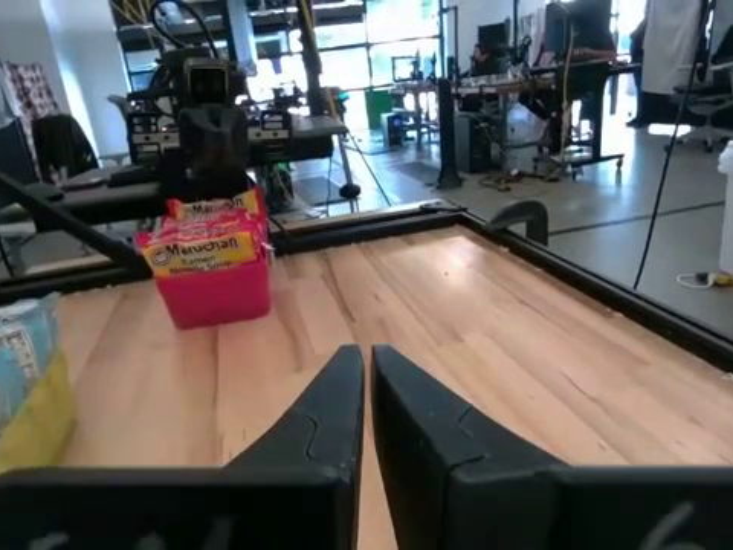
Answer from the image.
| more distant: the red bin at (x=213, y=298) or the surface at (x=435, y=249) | the surface at (x=435, y=249) |
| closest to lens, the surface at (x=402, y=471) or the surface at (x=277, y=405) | the surface at (x=402, y=471) |
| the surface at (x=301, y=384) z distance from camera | 42.7 centimeters |
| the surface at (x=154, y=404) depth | 41.1 centimeters |
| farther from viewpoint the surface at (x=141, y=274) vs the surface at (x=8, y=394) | the surface at (x=141, y=274) |
